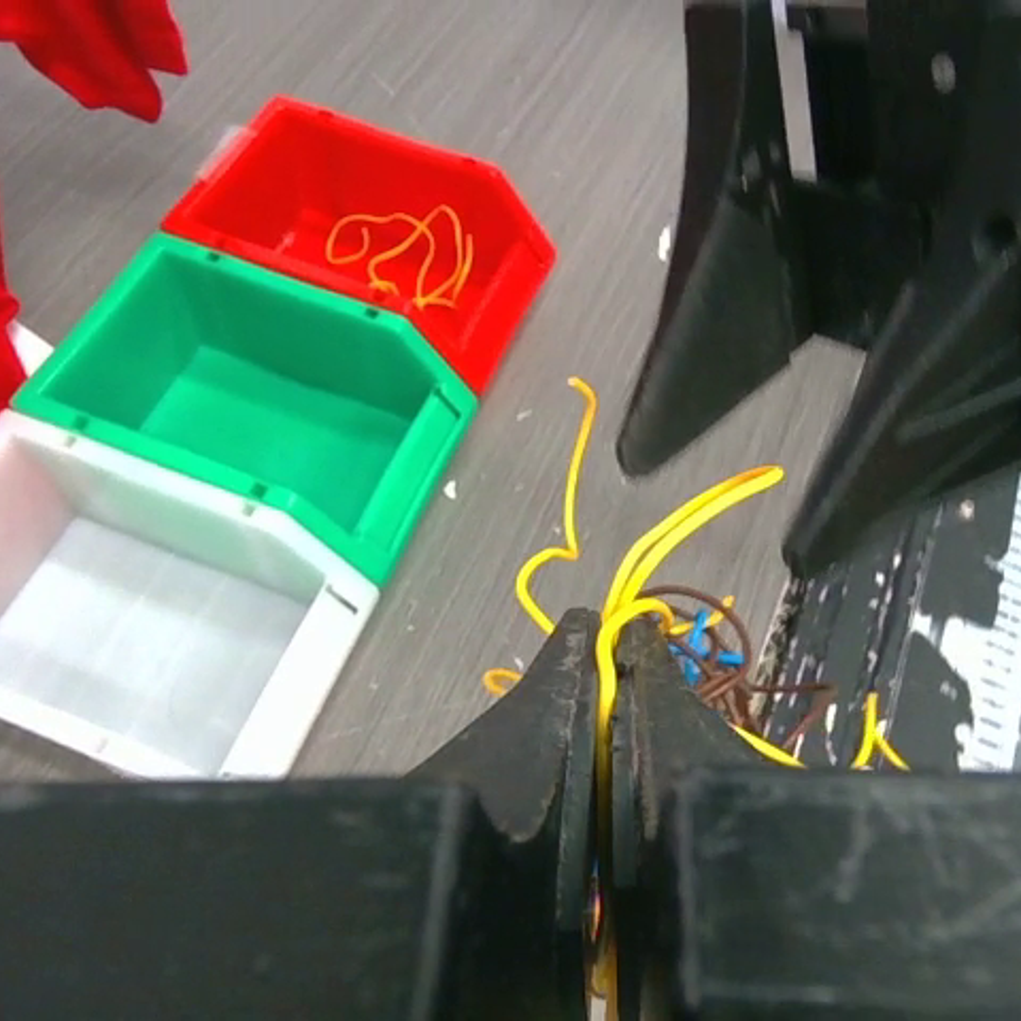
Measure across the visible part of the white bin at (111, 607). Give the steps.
Physical size ≈ 12.2 cm
Edges: (50, 739), (153, 466)
Apparent size = √((153 − 50)² + (739 − 466)²) = 292 px
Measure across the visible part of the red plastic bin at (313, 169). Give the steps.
Physical size ≈ 18.7 cm
Edges: (227, 145), (531, 303)
Apparent size = √((531 − 227)² + (303 − 145)²) = 343 px
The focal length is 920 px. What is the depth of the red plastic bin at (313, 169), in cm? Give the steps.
Depth = focal length × physical size ÷ apparent size = 920 × 18.7 ÷ 343 = 50.2 cm
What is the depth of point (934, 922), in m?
0.031
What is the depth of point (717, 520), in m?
0.522
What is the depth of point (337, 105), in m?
0.639
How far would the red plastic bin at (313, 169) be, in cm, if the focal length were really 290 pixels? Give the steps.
Depth = focal length × physical size ÷ apparent size = 290 × 18.7 ÷ 343 = 15.8 cm
